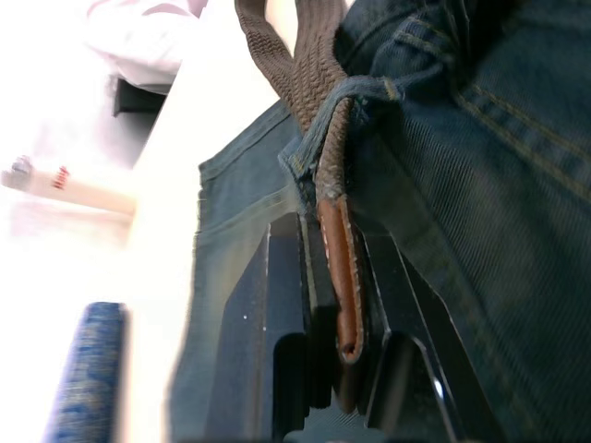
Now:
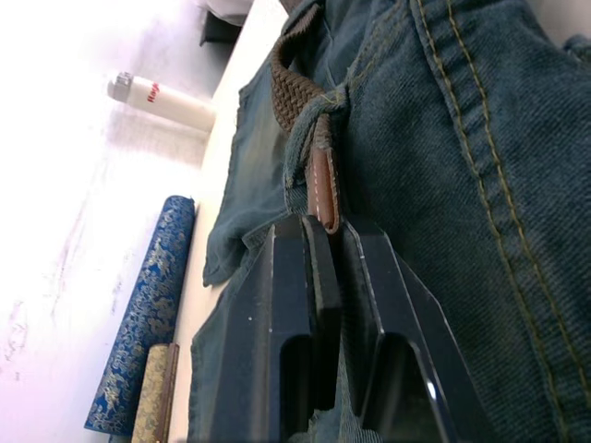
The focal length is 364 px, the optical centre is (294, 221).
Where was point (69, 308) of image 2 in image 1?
out of view
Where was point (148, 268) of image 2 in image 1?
[73, 408]
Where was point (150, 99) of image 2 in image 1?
[58, 185]
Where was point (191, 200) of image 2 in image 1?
[122, 304]
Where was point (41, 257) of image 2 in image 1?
out of view
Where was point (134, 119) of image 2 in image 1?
[37, 209]
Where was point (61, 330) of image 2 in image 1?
out of view
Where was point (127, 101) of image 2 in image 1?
[28, 189]
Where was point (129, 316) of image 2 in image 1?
out of view
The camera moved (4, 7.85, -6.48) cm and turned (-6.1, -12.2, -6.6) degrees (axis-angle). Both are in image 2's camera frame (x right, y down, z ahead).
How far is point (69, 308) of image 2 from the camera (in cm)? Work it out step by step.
Match in image 1: out of view, so can't triangulate
Depth by eye: about 55.7 cm
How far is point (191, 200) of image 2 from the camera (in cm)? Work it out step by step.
Match in image 1: (122, 304)
Lens distortion: small
With the camera's turn undone = (122, 304) rotated by (6.1, 12.2, 6.6) degrees = (206, 245)
Parallax in y = 245 - 200 = 45 px
Pixels from centre = 245 - 221 = 24 px
Depth = (focal length * move down - pixels from centre * move ahead) / parallax = (364 * 7.85 - 24 * (-6.48)) / 45 = (2857.4 - (-155.52)) / 45 = 3012.92 / 45 = 67.0 cm
